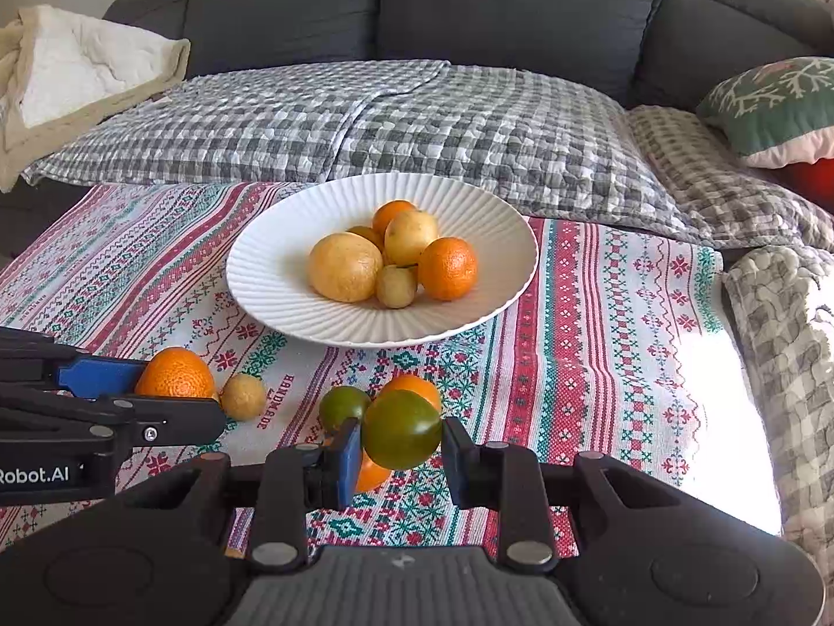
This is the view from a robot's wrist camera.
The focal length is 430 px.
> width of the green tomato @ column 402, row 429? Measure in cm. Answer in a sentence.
I'd estimate 2.6 centimetres.
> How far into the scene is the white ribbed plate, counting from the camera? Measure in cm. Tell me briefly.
About 29.5 centimetres from the camera.
